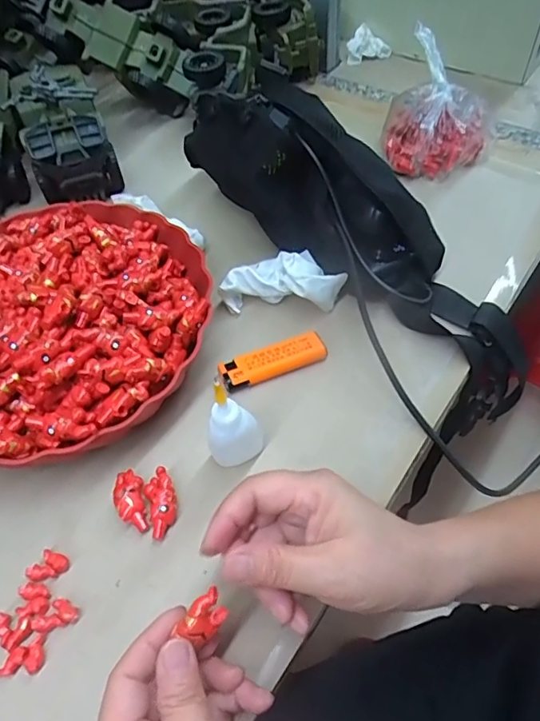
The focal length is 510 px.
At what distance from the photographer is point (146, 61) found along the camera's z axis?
1.899 feet

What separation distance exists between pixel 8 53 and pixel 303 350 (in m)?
0.542

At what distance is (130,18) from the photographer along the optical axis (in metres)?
0.580

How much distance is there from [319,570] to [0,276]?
1.077 ft

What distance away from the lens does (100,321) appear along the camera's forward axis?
0.347 meters

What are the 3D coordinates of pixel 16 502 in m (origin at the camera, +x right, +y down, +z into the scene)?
(-0.165, 0.092, 0.334)

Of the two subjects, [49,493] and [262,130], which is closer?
[49,493]

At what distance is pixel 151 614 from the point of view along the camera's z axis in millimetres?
294

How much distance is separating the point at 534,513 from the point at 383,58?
0.657 meters

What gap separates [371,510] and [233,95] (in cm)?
45.8

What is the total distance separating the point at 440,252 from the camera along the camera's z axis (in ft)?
1.391

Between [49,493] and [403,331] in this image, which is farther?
[403,331]

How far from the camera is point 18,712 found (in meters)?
0.269

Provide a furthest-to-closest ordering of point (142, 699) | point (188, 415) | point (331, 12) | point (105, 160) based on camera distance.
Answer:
point (331, 12), point (105, 160), point (188, 415), point (142, 699)

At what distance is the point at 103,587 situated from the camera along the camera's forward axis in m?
0.304

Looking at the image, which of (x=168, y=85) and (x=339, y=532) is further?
(x=168, y=85)

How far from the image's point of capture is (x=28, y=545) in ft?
1.047

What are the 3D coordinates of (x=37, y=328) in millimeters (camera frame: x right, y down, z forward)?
(-146, -20, 321)

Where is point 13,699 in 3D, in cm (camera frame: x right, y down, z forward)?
(-13.7, 18.0, 27.3)

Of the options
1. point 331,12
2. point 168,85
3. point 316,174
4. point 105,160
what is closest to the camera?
point 316,174

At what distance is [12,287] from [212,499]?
0.197m

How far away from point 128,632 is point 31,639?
0.053 m

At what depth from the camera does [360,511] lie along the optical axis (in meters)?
0.257
